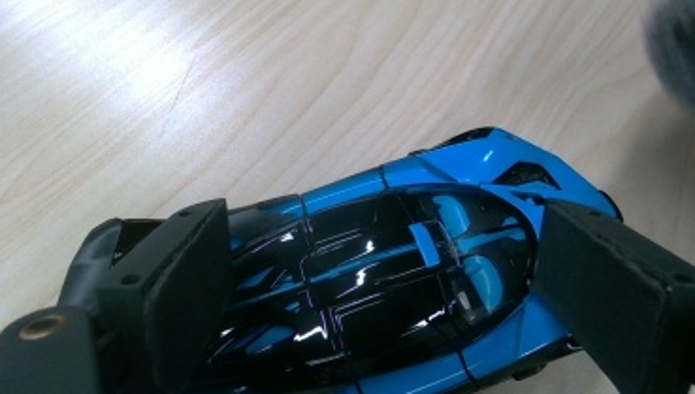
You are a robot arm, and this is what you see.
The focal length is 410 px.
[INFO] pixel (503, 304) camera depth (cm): 9.4
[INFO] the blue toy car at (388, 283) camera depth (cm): 9.0
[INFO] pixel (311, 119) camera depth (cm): 16.3
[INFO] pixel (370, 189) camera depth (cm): 10.9
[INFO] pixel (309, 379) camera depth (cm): 8.8
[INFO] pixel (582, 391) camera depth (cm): 11.0
